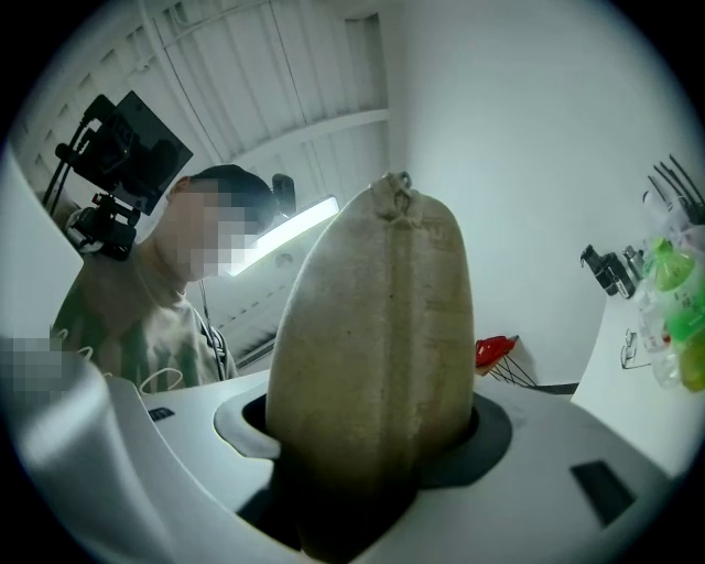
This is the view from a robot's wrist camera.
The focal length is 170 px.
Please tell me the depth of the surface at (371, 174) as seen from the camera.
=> 1.69 m
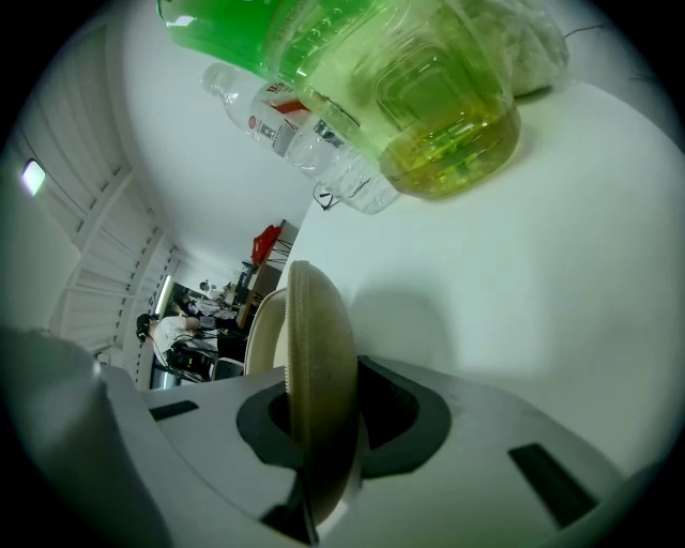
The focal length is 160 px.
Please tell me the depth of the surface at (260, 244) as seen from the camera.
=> 1.39 m
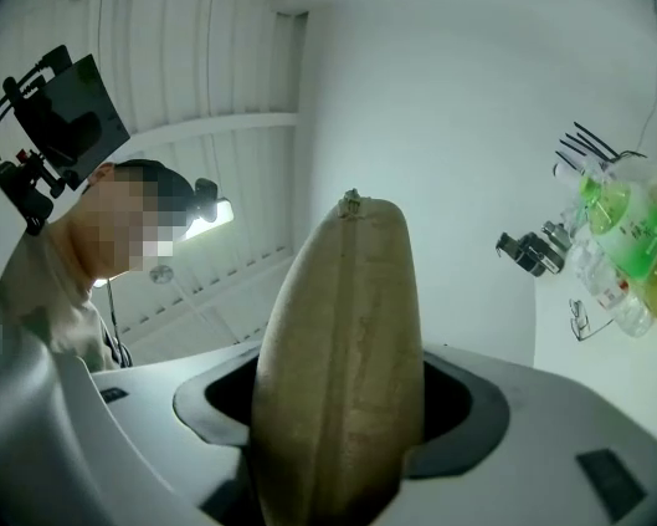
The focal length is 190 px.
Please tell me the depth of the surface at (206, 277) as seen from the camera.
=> 1.98 m
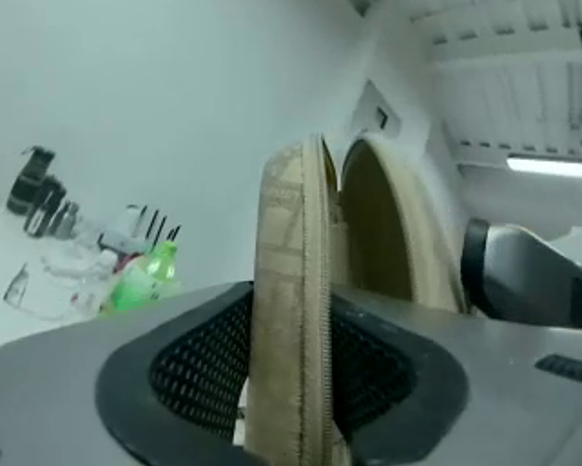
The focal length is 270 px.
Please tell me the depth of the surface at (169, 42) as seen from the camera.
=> 0.90 m
